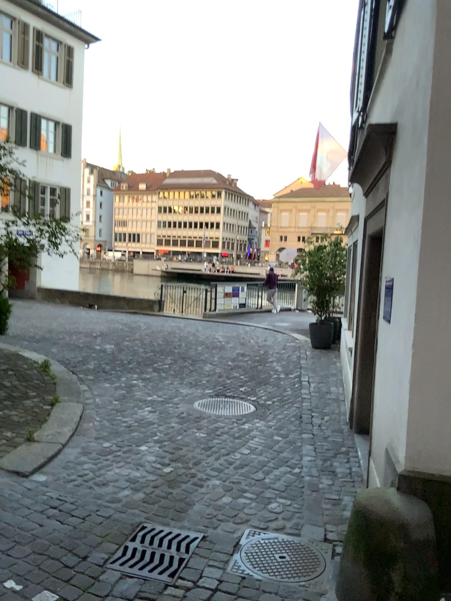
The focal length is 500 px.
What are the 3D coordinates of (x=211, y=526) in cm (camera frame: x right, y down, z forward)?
(-8, 141, 304)

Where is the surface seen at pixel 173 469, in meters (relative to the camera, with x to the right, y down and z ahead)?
(-0.39, 1.33, 3.79)

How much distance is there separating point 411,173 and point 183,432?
10.2 feet

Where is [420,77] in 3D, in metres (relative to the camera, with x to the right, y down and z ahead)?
(0.94, -1.04, 2.41)

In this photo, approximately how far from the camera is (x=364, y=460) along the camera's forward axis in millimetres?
4176

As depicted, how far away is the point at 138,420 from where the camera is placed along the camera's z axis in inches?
189

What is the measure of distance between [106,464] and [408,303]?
99.6 inches

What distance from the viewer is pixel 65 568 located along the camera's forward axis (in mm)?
2447

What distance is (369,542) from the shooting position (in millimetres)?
2254

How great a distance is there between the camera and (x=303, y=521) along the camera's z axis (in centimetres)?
316

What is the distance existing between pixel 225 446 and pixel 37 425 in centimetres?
165

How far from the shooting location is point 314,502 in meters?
3.43

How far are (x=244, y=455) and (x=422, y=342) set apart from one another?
2310 mm

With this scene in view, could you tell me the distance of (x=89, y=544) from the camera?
2.69 meters

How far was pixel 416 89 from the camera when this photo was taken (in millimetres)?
2471

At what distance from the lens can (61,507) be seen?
304 centimetres

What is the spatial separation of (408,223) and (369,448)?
5.95 ft
